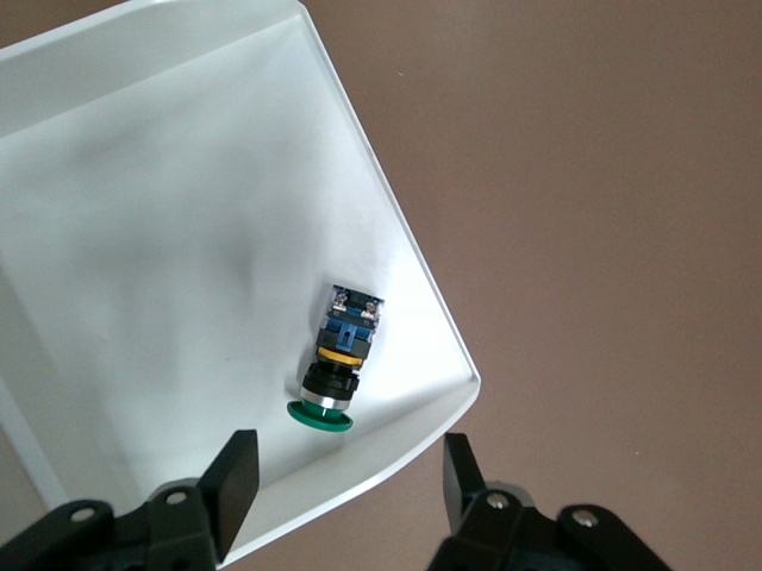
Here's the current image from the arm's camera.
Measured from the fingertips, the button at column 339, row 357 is 107 mm away.
